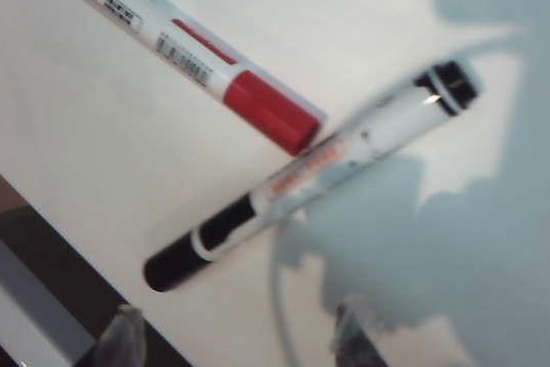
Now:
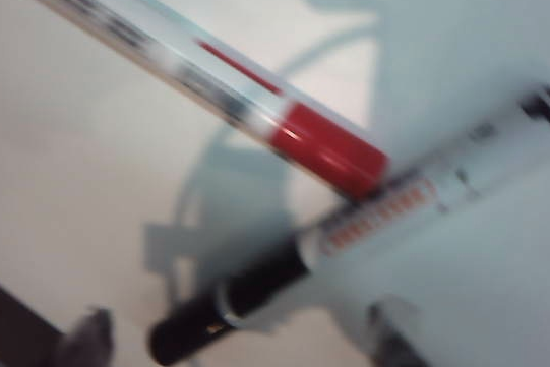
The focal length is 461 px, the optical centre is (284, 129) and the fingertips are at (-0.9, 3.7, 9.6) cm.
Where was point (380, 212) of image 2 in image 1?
[307, 166]
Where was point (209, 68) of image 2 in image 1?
[179, 40]
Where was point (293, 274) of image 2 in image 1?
[246, 217]
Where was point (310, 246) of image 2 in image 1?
[258, 194]
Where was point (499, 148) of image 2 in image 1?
[393, 113]
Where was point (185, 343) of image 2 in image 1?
[176, 274]
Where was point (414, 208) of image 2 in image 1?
[331, 163]
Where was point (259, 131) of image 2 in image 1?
[218, 94]
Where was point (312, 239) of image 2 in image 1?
[260, 189]
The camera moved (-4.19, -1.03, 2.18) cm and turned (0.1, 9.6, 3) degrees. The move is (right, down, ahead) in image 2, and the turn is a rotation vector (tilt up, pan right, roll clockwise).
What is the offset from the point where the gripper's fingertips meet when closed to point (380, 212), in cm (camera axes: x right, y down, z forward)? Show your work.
Match in image 1: (307, 166)
Lens distortion: small
Corrected for the turn = (307, 166) rotated by (-0.1, -9.6, -3) degrees = (231, 168)
Parallax in x = 231 - 380 = -149 px
Pixels from centre = 231 - 284 = -53 px
Depth = (focal length * move right - pixels from centre * move ahead) / parallax = (461 * (-4.19) - (-53) * 2.18) / (-149) = (-1931.59 - (-115.54)) / (-149) = -1816.05 / (-149) = 12.2 cm
Right of the camera = (x - centre x) * depth / focal length = (380 - 284) * 12.2 / 461 = 2.5 cm
Down from the camera = (y - centre y) * depth / focal length = (212 - 129) * 12.2 / 461 = 2.2 cm
From the fingertips = (right, down, depth) - fingertips = (2.5, 2.2, 12.2) - (-0.9, 3.7, 9.6) = (3.4, -1.5, 2.6) cm
Between the fingers? no
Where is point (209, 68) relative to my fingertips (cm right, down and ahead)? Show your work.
Match in image 1: (179, 40)
Lens distortion: small
Corrected for the turn = (179, 40) rotated by (-0.1, -9.6, -3) degrees = (89, 44)
Parallax in x = 89 - 209 = -120 px
Pixels from centre = 89 - 284 = -195 px
Depth = (focal length * move right - pixels from centre * move ahead) / parallax = (461 * (-4.19) - (-195) * 2.18) / (-120) = (-1931.59 - (-425.1)) / (-120) = -1506.49 / (-120) = 12.6 cm
Right of the camera = (x - centre x) * depth / focal length = (209 - 284) * 12.6 / 461 = -2.0 cm
Down from the camera = (y - centre y) * depth / focal length = (68 - 129) * 12.6 / 461 = -1.7 cm
From the fingertips = (right, down, depth) - fingertips = (-2.0, -1.7, 12.6) - (-0.9, 3.7, 9.6) = (-1.1, -5.4, 3.0) cm
Between the fingers? no
